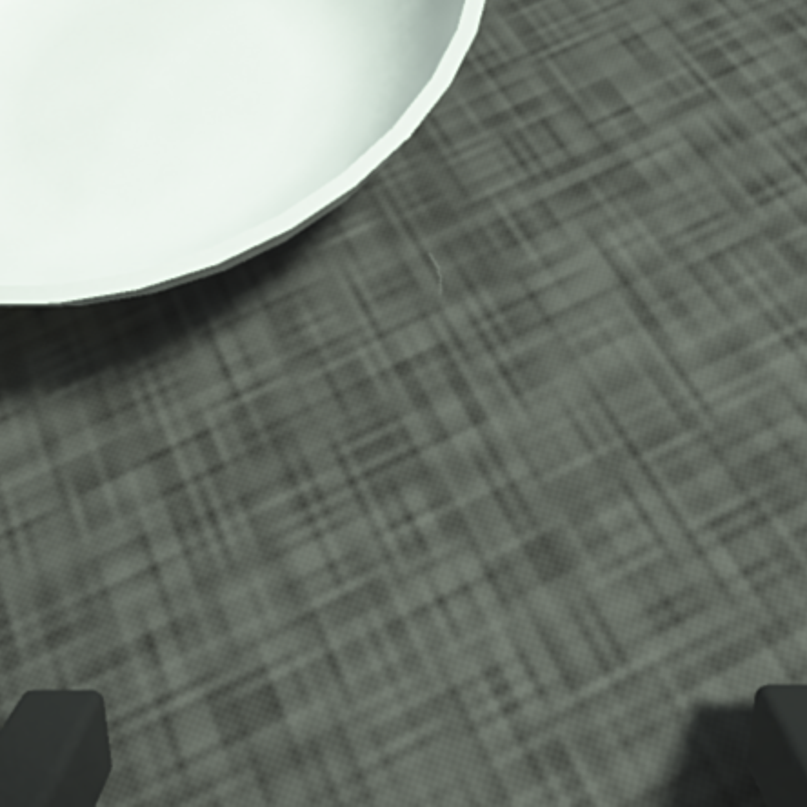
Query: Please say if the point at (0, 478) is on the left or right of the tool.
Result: Left.
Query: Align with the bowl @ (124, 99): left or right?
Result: Left.
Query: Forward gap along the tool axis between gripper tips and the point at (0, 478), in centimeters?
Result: 4.0 cm.
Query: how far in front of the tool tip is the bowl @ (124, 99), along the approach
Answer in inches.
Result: 3.6 in.
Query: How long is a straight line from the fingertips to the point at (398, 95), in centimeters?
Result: 10.1 cm.
